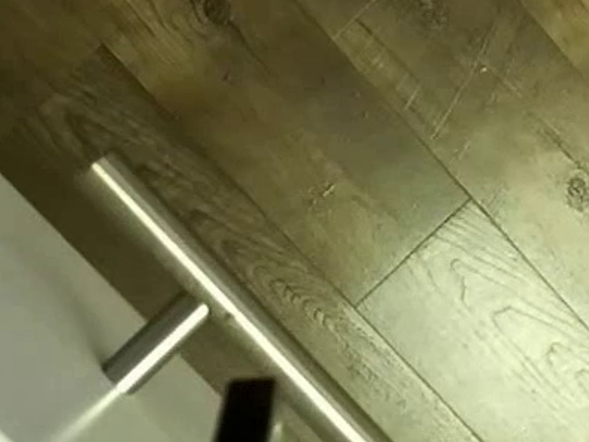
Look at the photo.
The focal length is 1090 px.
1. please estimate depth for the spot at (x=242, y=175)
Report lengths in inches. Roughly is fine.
40 in
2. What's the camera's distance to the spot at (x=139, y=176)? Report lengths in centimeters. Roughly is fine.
101 cm
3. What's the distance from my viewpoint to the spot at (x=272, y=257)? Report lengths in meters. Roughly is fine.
1.02 m
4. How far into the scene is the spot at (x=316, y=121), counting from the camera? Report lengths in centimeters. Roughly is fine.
101 cm
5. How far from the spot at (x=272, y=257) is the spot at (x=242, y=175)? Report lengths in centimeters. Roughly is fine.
8 cm
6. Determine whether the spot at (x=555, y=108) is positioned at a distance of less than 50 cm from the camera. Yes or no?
no
